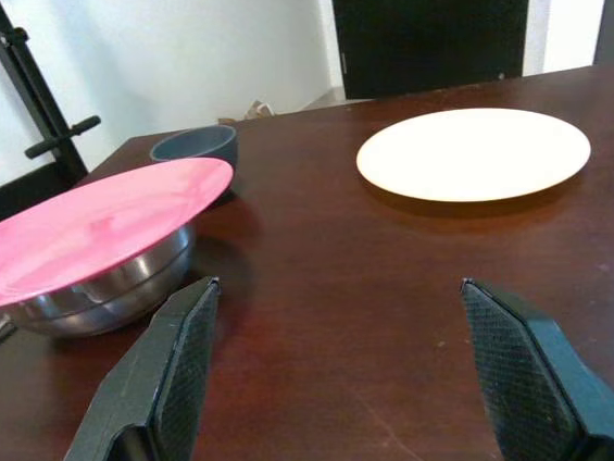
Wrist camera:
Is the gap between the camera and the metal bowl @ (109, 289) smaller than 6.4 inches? No
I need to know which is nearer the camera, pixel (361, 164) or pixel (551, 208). Pixel (551, 208)
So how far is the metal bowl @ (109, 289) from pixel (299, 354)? Around 4.9 inches
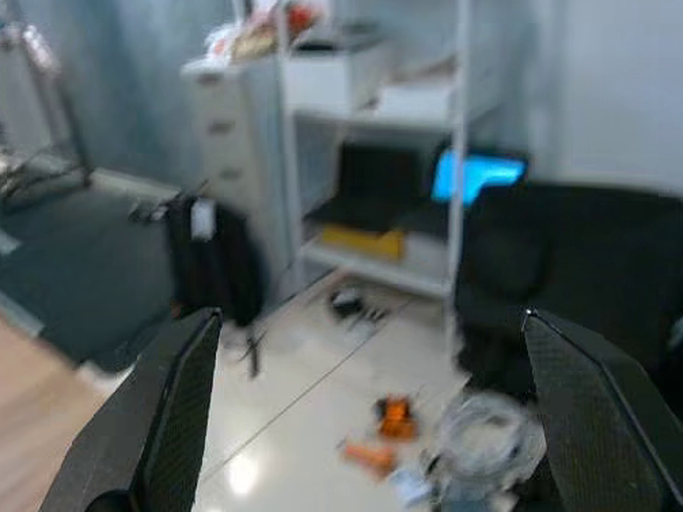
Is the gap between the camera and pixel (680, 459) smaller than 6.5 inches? Yes
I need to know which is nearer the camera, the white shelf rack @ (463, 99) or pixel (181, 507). Pixel (181, 507)
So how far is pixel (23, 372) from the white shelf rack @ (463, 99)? Around 35.8 inches
